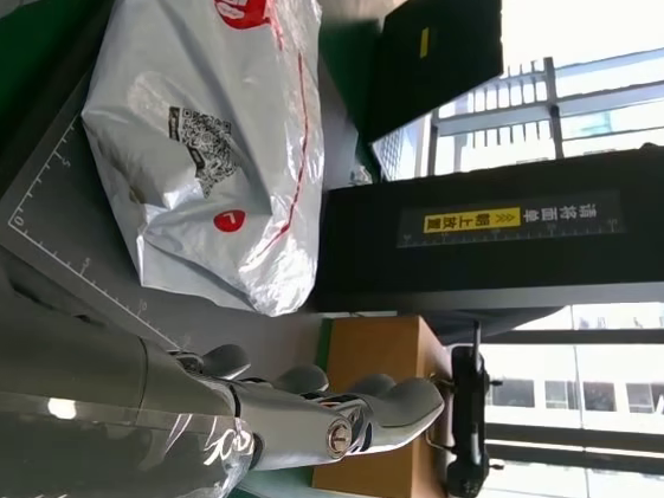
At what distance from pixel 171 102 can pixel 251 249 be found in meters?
0.100

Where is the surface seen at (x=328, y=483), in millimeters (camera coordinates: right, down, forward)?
(-5, 263, 570)

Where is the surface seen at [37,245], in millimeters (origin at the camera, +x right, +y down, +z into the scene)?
(-150, -2, 251)

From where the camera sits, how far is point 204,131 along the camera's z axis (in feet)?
1.005

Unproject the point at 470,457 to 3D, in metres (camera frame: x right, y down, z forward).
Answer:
(0.155, 0.234, 0.579)

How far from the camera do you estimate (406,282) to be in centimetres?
50.3

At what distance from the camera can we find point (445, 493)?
654 millimetres

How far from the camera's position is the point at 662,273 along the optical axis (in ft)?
1.362

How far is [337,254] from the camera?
0.543 m

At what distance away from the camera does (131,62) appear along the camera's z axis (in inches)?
11.21

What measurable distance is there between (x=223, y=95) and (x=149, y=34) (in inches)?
2.11

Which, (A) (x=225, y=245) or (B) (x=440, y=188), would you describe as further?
(B) (x=440, y=188)

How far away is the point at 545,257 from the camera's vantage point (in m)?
0.462

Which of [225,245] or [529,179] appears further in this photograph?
[529,179]

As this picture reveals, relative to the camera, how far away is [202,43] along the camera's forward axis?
0.298 meters

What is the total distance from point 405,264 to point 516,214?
11.5cm

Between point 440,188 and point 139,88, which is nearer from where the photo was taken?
point 139,88

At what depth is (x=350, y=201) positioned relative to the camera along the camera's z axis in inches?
22.58

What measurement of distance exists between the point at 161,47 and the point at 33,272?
0.479 ft

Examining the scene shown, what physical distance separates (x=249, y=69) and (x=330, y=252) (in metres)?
0.267

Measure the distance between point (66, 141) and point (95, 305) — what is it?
9.3cm
